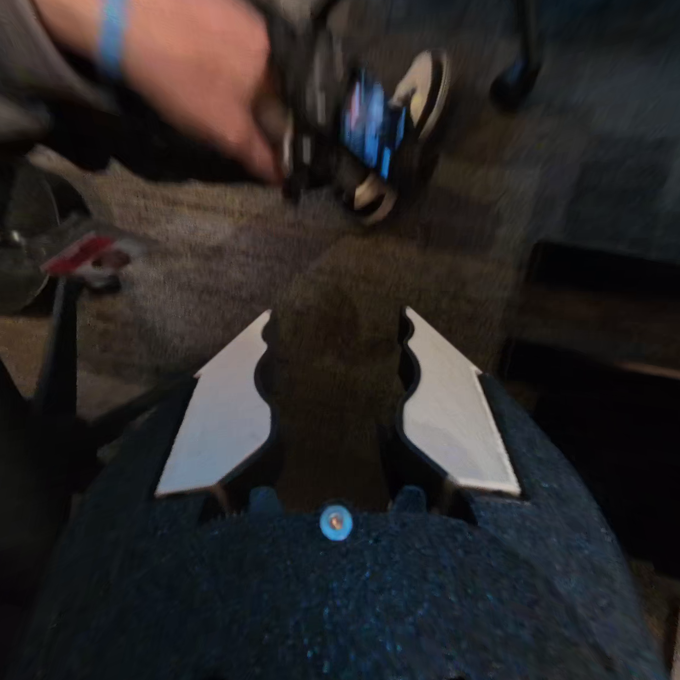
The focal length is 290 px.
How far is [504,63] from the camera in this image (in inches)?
20.72

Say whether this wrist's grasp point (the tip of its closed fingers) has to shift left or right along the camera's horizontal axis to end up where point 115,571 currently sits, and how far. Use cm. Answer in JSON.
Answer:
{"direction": "left", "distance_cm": 3.7}

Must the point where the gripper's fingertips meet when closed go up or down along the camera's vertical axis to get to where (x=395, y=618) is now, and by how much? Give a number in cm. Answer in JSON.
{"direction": "down", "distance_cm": 5.5}

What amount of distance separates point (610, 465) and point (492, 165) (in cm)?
54.1

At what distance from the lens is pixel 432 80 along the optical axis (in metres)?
0.511

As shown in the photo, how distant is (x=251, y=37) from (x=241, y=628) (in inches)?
10.41

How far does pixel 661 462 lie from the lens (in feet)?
1.318

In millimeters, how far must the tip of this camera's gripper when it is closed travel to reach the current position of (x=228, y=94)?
165

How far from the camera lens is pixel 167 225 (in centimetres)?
61.9

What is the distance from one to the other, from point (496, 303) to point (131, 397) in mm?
810

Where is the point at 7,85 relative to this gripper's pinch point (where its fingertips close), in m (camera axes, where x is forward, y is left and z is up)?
(0.008, 0.186, 0.128)

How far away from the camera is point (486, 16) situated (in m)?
0.529

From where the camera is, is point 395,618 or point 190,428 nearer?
point 395,618

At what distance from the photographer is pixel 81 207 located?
0.630 m

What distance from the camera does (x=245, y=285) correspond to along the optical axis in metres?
0.602

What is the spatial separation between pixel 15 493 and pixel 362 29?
2.869ft

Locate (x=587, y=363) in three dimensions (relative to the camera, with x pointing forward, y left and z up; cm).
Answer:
(51.5, -44.6, -4.3)

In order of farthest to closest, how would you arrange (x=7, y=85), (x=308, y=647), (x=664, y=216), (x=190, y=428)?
1. (x=664, y=216)
2. (x=7, y=85)
3. (x=190, y=428)
4. (x=308, y=647)

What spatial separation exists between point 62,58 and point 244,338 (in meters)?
0.202

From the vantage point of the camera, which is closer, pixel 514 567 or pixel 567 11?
pixel 514 567

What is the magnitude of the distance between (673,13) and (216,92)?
81.7 cm

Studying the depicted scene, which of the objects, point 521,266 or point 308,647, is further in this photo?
point 521,266

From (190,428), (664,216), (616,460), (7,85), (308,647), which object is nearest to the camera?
(308,647)

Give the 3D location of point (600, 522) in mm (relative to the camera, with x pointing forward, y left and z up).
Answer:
(55, -50, -35)

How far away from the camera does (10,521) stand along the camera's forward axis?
0.238m

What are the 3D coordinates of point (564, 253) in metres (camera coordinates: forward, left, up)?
(0.519, -0.408, 0.158)

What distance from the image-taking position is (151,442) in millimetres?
70
